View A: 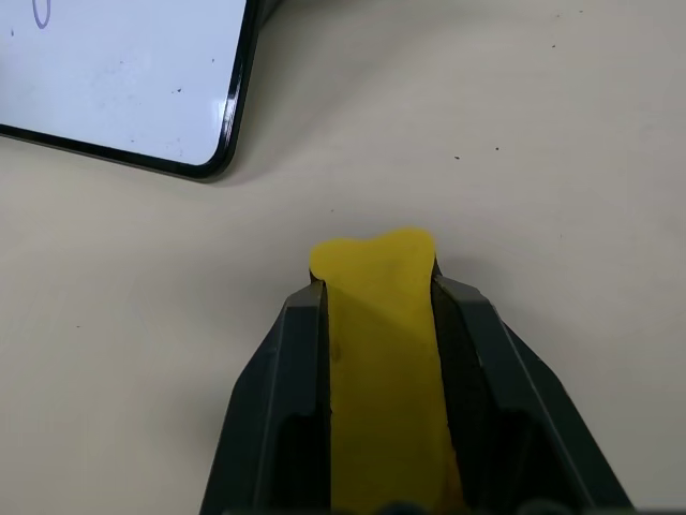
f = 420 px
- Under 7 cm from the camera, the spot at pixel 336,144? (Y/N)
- N.
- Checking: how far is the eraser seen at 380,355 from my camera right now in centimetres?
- About 8.8 cm.
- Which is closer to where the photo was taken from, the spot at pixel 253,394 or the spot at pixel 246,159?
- the spot at pixel 253,394
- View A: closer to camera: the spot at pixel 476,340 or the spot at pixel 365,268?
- The spot at pixel 476,340, I think.
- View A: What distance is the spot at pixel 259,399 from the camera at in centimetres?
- Depth: 6.4 cm.
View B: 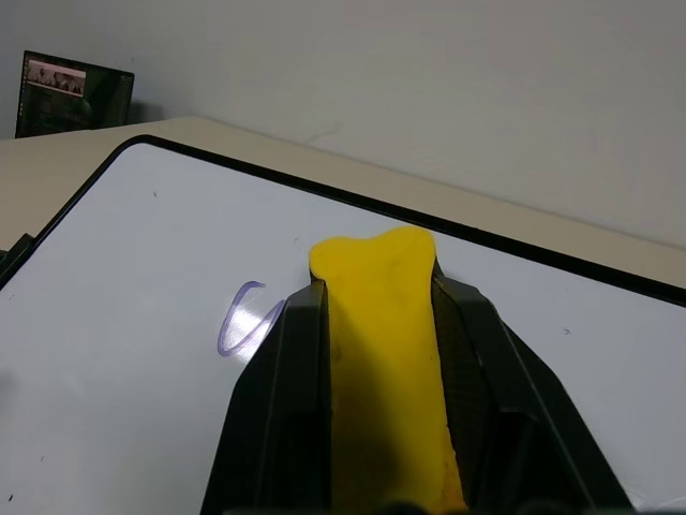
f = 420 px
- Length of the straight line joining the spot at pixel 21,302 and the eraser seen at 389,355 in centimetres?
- They're about 11.6 cm apart.
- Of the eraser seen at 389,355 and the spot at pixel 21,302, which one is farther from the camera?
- The spot at pixel 21,302 is further away.
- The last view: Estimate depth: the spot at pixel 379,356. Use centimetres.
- Its depth is about 9.4 cm.
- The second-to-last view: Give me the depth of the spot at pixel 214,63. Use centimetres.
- 13.9 cm or so.
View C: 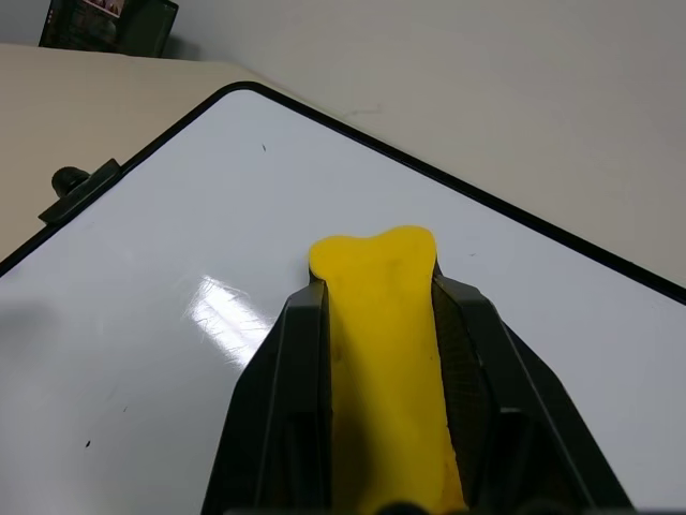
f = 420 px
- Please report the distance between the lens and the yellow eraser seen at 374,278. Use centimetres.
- The camera is 10.3 cm from the yellow eraser seen at 374,278.
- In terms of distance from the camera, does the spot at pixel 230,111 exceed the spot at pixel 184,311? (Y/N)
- Y.
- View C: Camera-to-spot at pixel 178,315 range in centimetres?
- Around 11.7 cm.
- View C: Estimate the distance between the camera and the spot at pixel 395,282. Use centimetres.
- Somewhere near 10.2 cm.
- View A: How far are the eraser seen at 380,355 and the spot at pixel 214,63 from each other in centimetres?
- They're about 11.0 cm apart.
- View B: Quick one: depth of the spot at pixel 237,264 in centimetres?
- The spot at pixel 237,264 sits about 12.8 cm away.
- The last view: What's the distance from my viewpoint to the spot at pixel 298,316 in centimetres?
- Approximately 7.8 cm.
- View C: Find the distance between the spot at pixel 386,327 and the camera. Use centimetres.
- Looks like 9.6 cm.
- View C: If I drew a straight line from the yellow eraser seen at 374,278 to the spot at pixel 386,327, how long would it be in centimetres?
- Looks like 1.3 cm.
